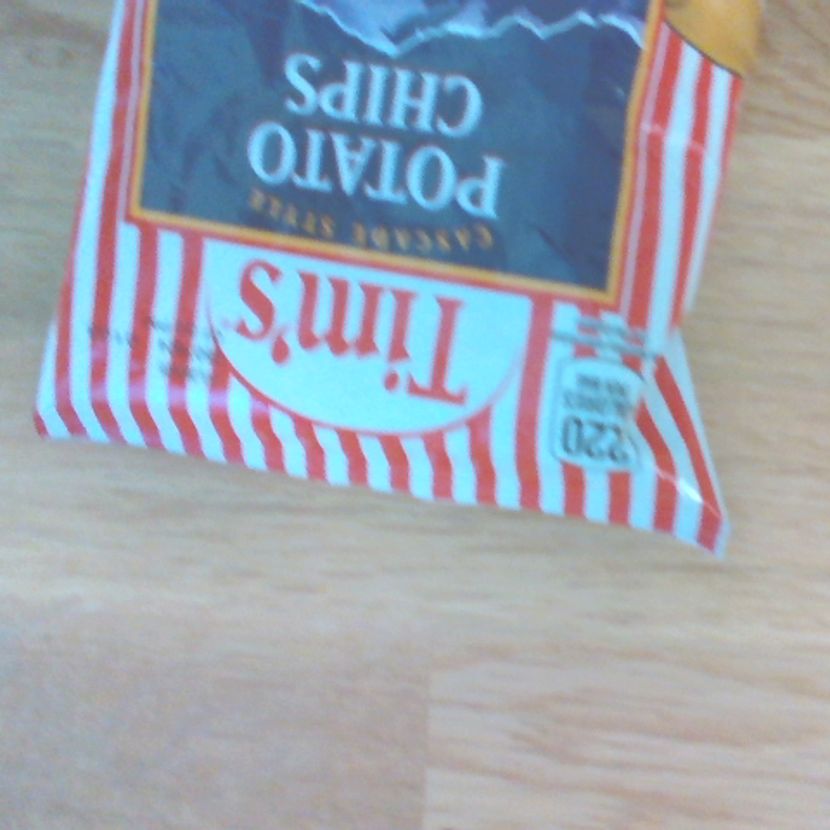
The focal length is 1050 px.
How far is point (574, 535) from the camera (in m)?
0.211
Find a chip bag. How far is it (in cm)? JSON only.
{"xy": [389, 237], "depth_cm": 18.6}
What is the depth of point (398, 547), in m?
0.211
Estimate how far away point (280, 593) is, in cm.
21.0
